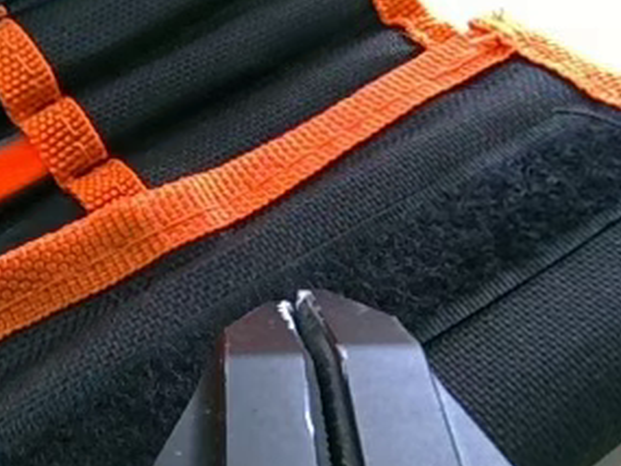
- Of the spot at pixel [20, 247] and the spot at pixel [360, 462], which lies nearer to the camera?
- the spot at pixel [360, 462]
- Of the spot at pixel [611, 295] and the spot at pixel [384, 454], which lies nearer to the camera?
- the spot at pixel [384, 454]
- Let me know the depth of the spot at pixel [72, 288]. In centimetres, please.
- 11.9 cm
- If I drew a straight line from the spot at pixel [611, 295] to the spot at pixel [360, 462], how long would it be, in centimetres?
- 5.7 cm
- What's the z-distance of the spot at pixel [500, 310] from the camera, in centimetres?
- 11.1 cm
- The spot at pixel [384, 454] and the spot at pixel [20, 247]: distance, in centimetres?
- 7.6 cm
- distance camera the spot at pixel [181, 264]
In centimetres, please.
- 12.1 cm
